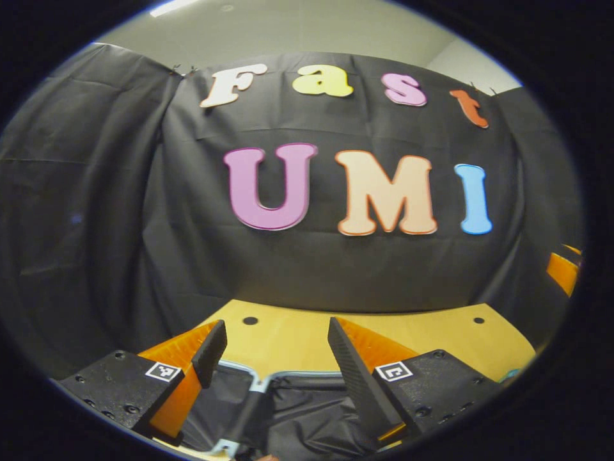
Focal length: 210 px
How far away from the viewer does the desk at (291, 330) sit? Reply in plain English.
About 540 mm.
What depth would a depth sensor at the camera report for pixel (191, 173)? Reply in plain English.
It's about 665 mm away.
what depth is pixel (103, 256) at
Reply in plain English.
Roughly 471 mm.
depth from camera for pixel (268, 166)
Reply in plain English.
Roughly 628 mm.
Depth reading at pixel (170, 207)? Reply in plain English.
Around 691 mm.
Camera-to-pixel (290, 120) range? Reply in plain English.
Its depth is about 607 mm.
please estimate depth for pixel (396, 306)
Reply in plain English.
Maybe 640 mm.
